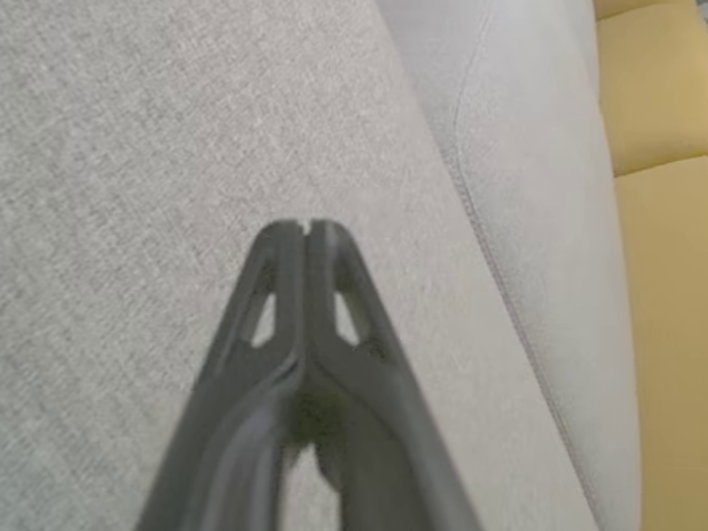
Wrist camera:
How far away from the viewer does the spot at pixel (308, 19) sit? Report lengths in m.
From the viewpoint of this photo, the spot at pixel (308, 19) is 0.280 metres away.
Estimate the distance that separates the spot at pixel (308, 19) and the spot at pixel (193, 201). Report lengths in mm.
Measured in 3D, the distance from the spot at pixel (308, 19) to the spot at pixel (193, 201) is 121 millimetres.
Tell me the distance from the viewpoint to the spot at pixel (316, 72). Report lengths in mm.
The spot at pixel (316, 72) lies at roughly 272 millimetres from the camera.
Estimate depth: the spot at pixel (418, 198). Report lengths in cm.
The spot at pixel (418, 198) sits 33.6 centimetres from the camera.
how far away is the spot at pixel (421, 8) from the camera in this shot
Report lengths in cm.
The camera is separated from the spot at pixel (421, 8) by 91.9 centimetres.
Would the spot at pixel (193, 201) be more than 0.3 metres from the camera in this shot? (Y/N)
N
